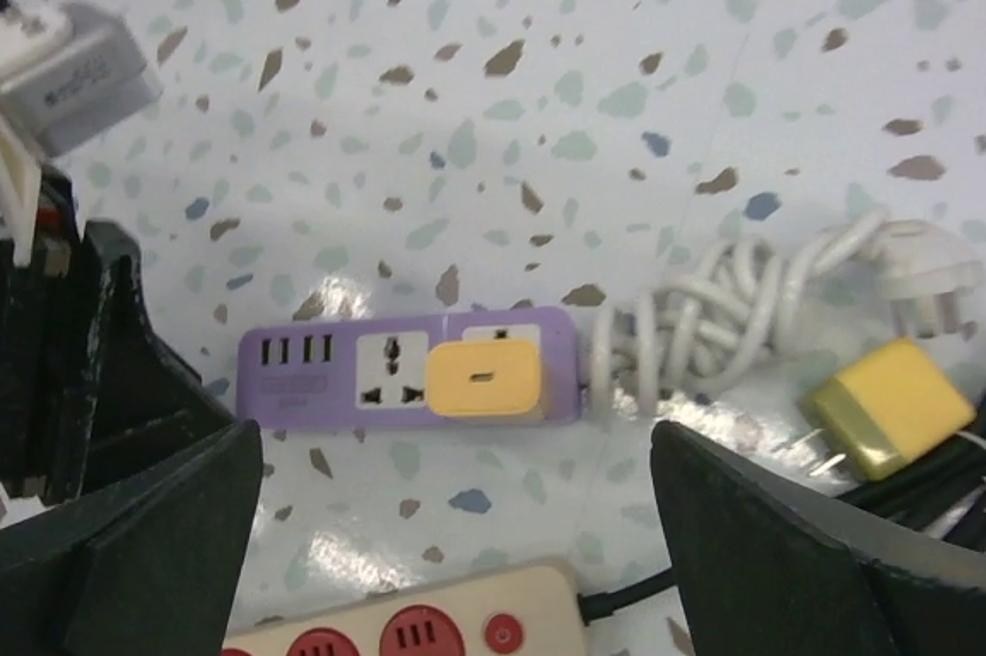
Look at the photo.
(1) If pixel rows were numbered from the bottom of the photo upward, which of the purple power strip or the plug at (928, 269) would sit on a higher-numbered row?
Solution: The plug
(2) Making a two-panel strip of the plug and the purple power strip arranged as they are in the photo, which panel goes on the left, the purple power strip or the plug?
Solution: The purple power strip
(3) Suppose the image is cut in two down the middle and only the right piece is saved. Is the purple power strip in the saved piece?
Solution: No
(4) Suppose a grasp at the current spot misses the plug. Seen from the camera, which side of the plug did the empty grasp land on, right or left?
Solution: Left
